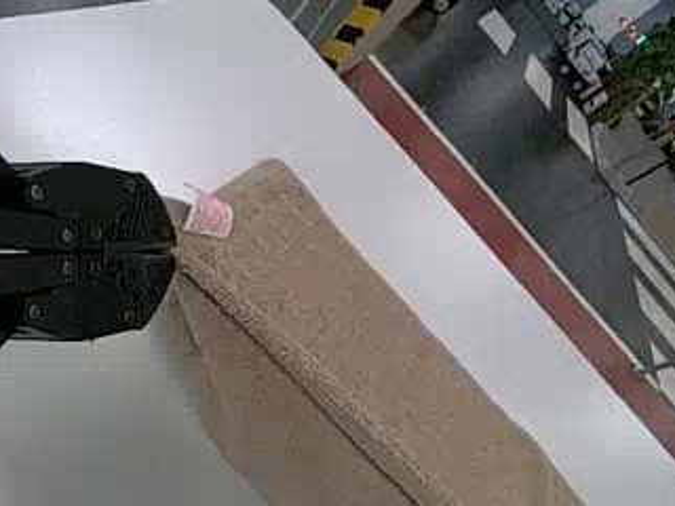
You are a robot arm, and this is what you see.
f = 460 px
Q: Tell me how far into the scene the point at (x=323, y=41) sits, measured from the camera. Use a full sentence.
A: The camera sees the point at (x=323, y=41) at a depth of 6.7 ft.
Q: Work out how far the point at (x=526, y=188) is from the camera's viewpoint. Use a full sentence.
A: The estimated depth of the point at (x=526, y=188) from the camera is 11.9 ft.
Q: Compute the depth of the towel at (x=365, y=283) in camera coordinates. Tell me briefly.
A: The camera depth at the towel at (x=365, y=283) is 1.3 ft.
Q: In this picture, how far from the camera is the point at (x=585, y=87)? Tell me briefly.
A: The depth of the point at (x=585, y=87) is 26.0 ft.
